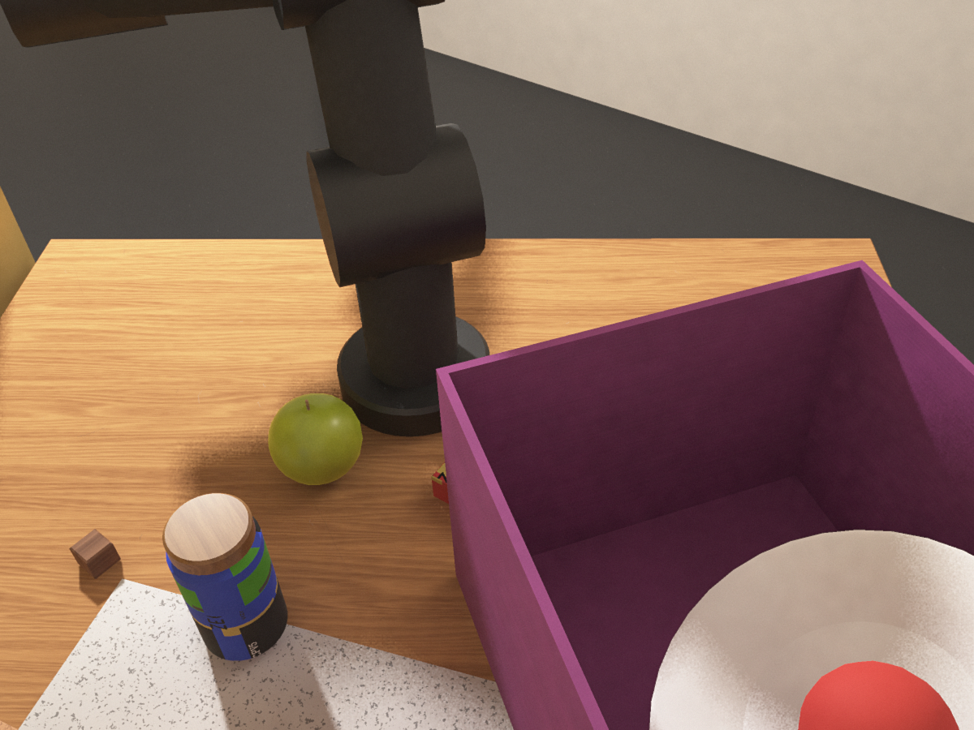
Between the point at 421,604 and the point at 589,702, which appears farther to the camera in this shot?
the point at 421,604

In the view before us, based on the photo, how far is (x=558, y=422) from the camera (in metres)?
0.621

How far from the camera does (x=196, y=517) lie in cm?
60.5

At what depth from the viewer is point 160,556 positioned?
2.407 feet

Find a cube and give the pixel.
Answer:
(95,553)

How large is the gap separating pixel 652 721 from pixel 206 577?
289 mm

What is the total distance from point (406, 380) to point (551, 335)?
0.174m

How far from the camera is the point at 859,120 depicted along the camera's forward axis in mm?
2398

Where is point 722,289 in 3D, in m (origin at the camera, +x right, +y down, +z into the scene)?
(0.242, -0.077, 0.950)

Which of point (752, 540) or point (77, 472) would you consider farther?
point (77, 472)

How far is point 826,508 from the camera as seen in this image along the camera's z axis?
0.733 metres

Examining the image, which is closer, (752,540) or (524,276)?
(752,540)

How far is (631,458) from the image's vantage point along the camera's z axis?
0.676 m

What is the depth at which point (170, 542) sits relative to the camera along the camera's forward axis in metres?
0.591

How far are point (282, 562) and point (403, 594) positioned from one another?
10.2 cm

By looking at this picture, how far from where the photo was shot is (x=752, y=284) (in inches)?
37.61

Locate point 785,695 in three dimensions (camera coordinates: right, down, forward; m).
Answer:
(0.162, 0.180, 0.503)

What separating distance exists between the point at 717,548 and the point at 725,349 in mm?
177
